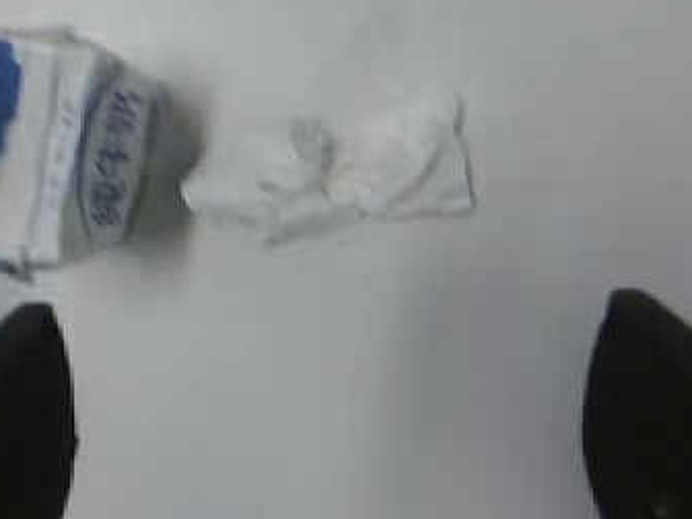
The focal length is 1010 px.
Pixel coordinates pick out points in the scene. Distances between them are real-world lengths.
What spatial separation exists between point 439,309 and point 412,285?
1.4 centimetres

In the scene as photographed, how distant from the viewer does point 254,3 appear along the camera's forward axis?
378mm

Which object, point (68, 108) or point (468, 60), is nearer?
point (68, 108)

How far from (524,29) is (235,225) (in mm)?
134

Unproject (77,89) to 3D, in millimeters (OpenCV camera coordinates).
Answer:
(-74, -47, 277)

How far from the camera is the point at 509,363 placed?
39.5 centimetres

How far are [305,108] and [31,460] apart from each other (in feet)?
0.935

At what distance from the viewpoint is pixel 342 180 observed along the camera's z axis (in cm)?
36.9

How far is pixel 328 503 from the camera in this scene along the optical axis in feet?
1.303

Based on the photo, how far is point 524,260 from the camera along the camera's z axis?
0.391 metres

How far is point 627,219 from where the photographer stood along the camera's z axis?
0.391 metres

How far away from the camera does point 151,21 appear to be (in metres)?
0.378

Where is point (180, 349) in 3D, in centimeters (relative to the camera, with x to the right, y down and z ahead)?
(-6.3, 3.4, 39.0)

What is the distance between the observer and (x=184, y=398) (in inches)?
15.40

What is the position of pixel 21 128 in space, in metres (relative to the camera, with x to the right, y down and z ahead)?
(-0.089, -0.036, 0.276)

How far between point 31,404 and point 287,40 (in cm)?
29.0

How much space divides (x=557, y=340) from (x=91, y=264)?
0.592ft

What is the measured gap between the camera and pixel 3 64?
0.897 feet

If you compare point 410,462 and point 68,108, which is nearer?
point 68,108

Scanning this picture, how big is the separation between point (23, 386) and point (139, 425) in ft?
0.968
